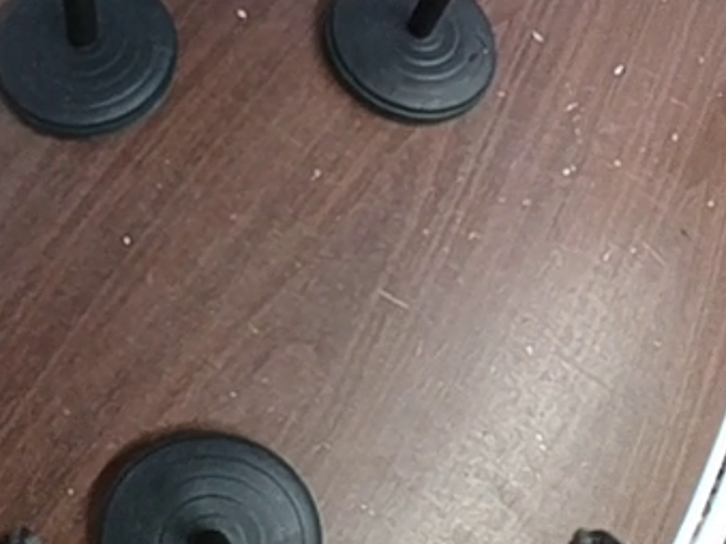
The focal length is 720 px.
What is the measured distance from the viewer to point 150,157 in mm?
382

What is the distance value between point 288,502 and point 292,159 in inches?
7.40

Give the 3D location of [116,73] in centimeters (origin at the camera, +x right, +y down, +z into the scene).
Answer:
(-13.5, -10.8, 36.9)

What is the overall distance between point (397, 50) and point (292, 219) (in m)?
0.124

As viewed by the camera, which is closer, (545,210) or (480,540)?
(480,540)

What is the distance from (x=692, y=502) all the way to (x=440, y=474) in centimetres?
18.2

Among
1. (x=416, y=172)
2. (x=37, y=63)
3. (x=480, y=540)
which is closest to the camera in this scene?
(x=37, y=63)

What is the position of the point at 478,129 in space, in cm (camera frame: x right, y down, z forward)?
(7.3, -8.8, 44.3)

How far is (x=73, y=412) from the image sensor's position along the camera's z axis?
0.341 meters

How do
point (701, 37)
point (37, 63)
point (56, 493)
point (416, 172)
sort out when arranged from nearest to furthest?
point (56, 493)
point (37, 63)
point (416, 172)
point (701, 37)

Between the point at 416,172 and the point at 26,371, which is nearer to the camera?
the point at 26,371

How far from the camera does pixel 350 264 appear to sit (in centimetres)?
40.0

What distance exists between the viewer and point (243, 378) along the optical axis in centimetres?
36.9

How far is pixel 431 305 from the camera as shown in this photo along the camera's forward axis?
0.407 meters

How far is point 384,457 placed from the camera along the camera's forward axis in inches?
14.96

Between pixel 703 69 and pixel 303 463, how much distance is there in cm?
42.6

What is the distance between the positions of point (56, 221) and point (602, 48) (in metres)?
0.389

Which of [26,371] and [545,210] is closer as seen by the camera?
[26,371]

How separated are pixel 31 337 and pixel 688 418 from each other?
0.400 meters

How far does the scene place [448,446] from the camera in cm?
39.1

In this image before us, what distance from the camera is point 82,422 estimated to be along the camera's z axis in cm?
34.1

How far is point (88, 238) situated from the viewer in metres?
0.363

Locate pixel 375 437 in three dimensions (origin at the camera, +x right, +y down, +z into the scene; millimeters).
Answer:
(7, 89, 381)
